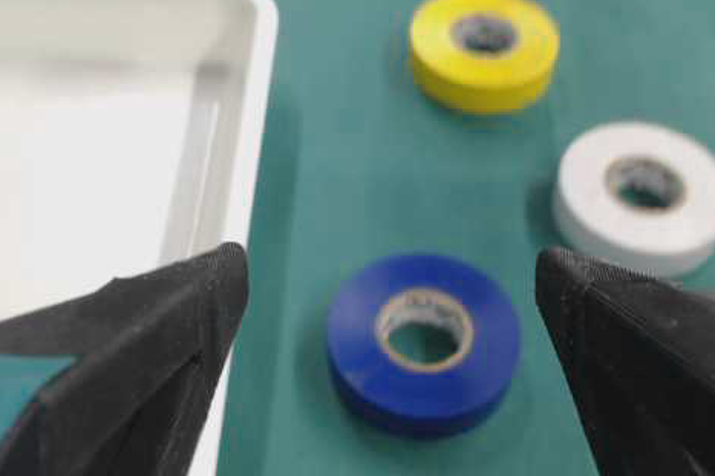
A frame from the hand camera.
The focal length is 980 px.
the blue roll at (x=417, y=400) breadth:
7.2 centimetres
the yellow roll at (x=483, y=43) distance to camera:
49.0 centimetres
range to the blue roll at (x=417, y=400):
35.0 centimetres
